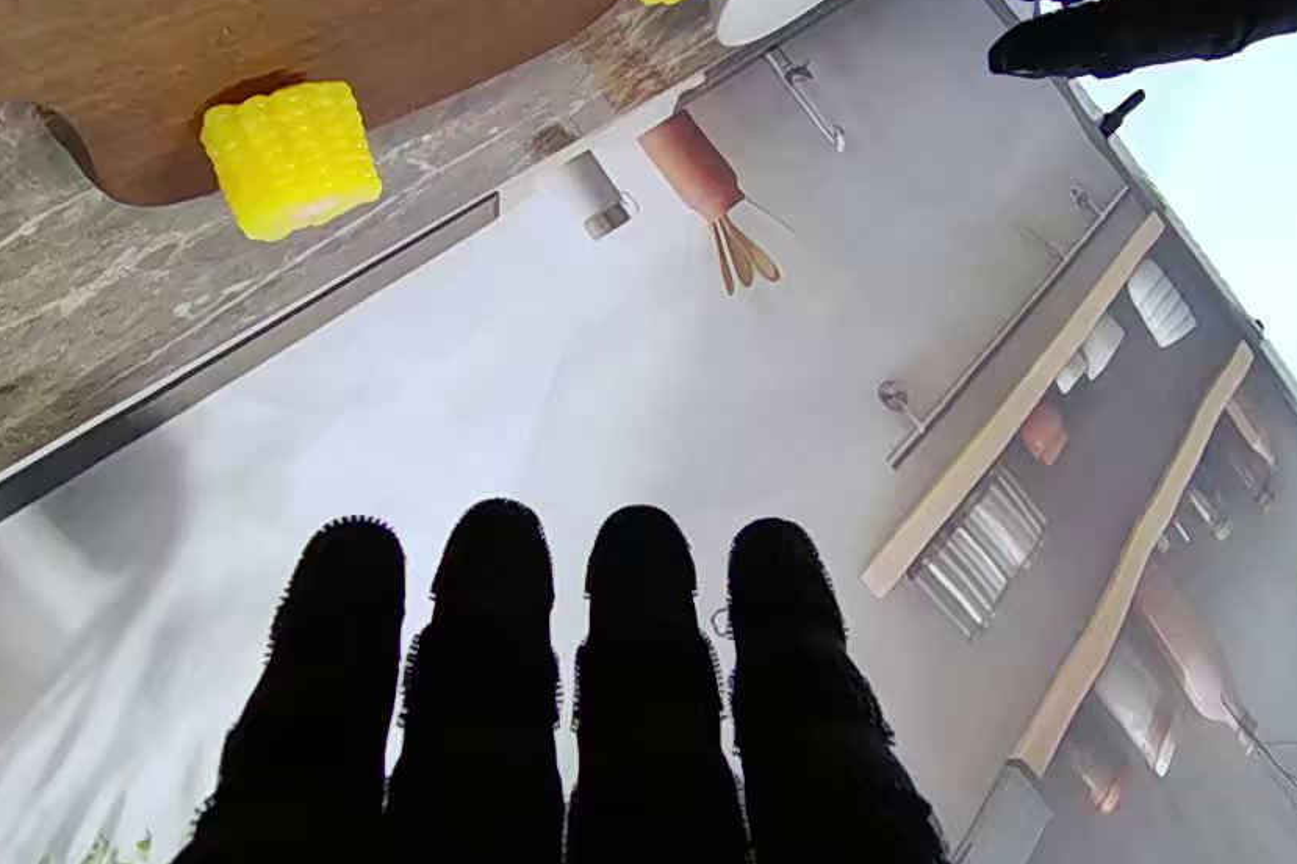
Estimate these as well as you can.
Side to side, the width of the corn chunk located at (280,140) is about 4.4 cm.
